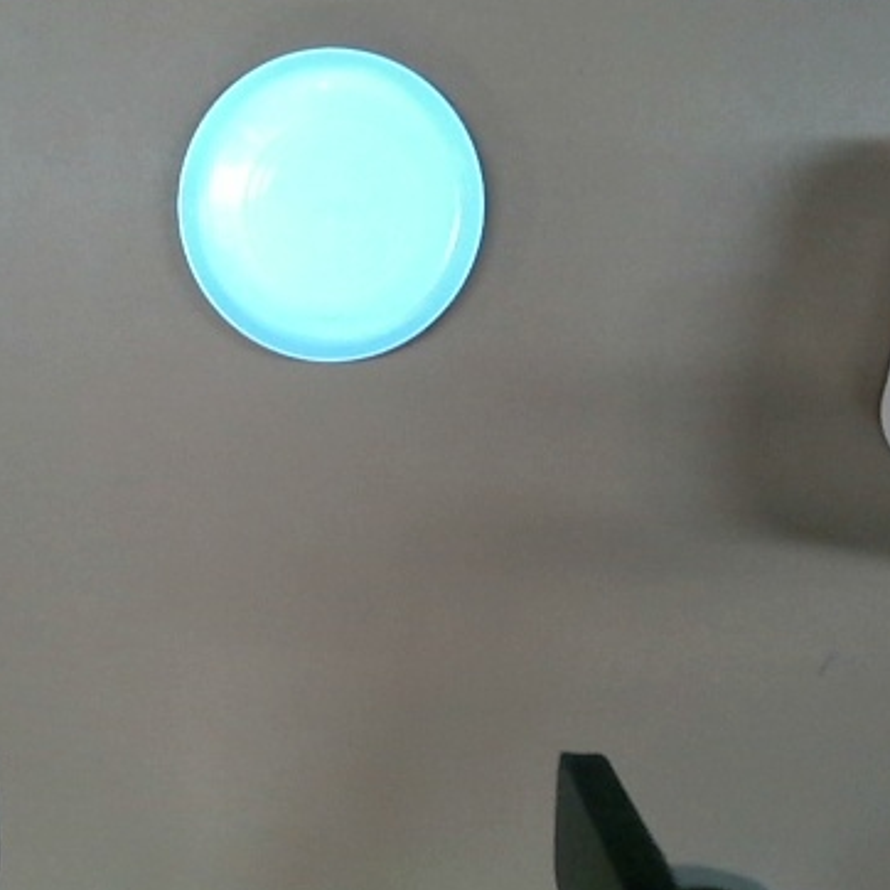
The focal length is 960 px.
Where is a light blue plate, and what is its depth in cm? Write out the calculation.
Pixel: (330, 178)
Endpoints: (330, 50), (330, 360)
Size in pixels = 360 - 50 = 310 px
True size ≈ 18.2 cm
Distance from the camera = focal length · true size / size in pixels = 960 · 18.2 / 310 = 56.4 cm
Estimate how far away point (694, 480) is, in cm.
61.3
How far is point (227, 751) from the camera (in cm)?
66.3
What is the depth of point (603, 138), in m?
0.57
